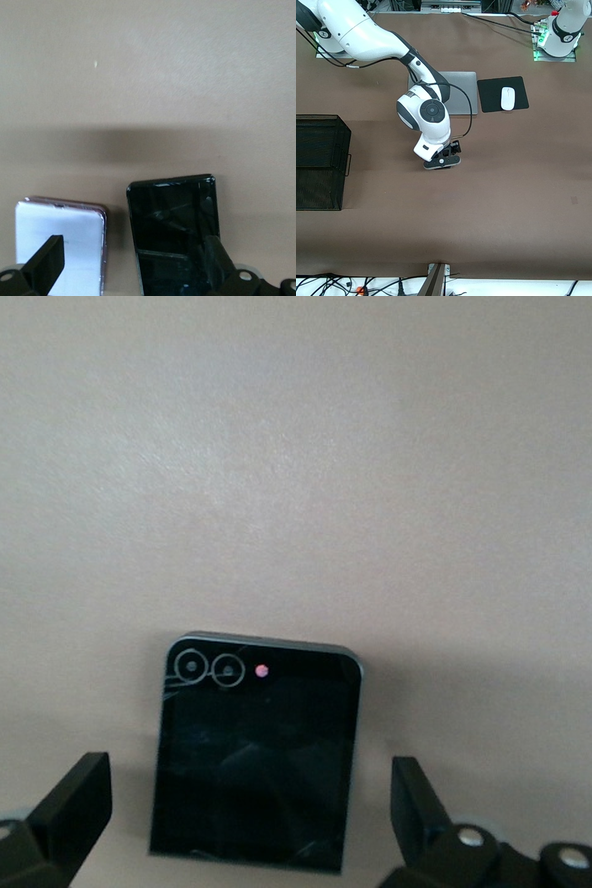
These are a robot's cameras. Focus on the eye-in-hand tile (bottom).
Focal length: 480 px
Can you tell how far the squarish black phone at (256, 752) is from the camera? In meters, please. Number only.
0.18
